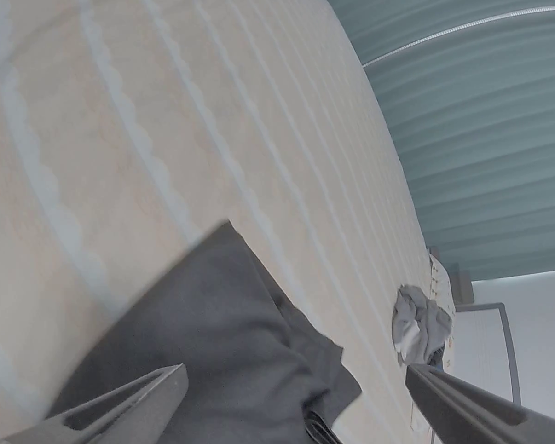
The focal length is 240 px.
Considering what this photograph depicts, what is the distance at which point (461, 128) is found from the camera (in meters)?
1.146

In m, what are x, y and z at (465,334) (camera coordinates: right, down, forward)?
(1.138, 0.654, 1.087)

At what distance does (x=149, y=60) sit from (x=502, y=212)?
186.5cm

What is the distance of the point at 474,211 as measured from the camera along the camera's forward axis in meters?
1.291

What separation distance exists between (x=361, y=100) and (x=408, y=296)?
650 millimetres

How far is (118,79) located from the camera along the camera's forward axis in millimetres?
160

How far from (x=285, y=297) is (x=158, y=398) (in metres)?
0.171

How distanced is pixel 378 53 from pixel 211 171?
4.986ft

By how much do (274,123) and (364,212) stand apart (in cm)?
28.5

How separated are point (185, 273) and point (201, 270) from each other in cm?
1.3

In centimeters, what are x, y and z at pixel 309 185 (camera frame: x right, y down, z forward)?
(4.4, -5.2, 33.5)

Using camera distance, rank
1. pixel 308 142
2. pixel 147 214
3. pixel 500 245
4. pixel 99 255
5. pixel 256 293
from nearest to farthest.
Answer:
pixel 99 255 < pixel 147 214 < pixel 256 293 < pixel 308 142 < pixel 500 245

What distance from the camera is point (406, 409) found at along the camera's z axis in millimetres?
501

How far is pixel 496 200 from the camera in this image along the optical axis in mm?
1180

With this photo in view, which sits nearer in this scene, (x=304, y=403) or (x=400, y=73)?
(x=304, y=403)

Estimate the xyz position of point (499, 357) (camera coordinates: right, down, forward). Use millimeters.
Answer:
(1210, 699, 844)

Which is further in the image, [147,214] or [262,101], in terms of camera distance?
[262,101]

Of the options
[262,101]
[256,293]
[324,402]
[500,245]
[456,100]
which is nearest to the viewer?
[256,293]

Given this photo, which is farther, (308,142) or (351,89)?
(351,89)

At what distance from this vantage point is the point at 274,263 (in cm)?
24.4

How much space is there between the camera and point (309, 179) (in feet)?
1.120

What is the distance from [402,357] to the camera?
1.592 feet

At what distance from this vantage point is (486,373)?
81.5cm
